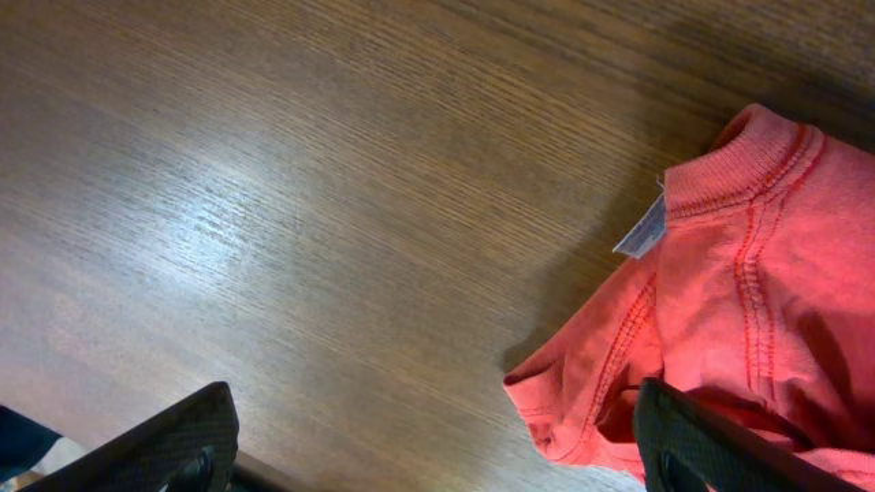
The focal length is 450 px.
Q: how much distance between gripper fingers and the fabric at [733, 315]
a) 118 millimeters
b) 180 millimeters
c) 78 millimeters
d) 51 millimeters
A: a
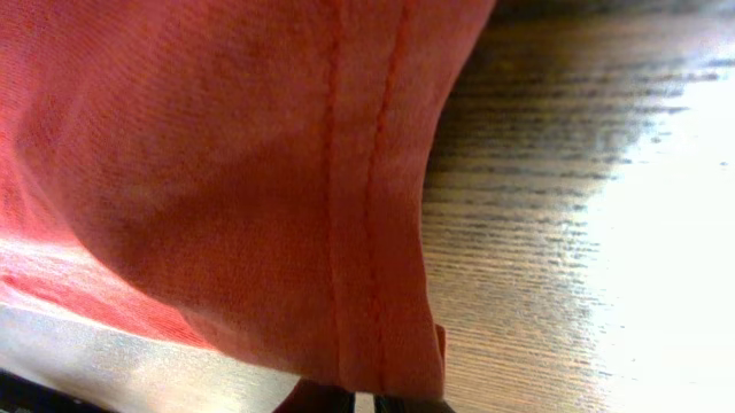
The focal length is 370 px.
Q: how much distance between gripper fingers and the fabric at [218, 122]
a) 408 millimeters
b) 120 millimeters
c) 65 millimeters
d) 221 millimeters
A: c
